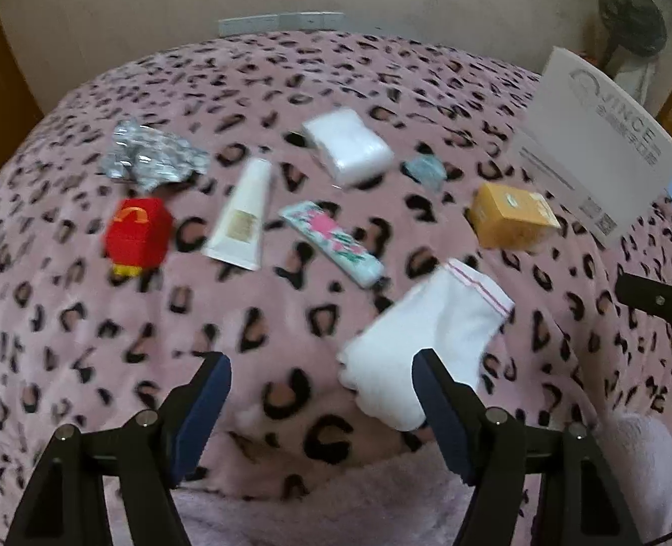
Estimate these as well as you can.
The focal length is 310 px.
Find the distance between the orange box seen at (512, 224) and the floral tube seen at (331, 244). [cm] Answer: Around 16.2 cm.
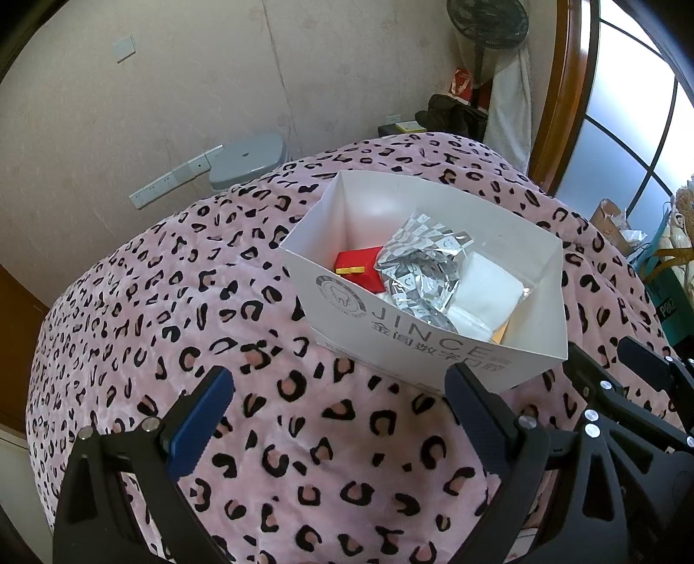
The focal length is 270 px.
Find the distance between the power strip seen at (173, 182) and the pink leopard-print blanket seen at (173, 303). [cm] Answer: Around 91.4 cm.
